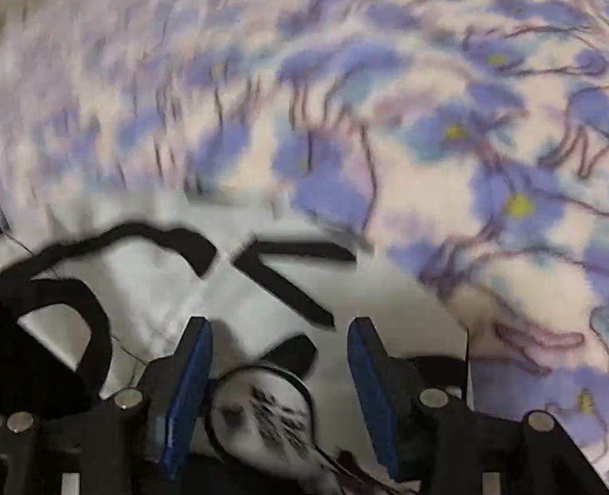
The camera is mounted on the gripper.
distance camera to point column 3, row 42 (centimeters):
69.5
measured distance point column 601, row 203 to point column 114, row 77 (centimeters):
44.6
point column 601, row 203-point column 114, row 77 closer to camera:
point column 601, row 203
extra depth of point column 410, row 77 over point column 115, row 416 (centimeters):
16.9
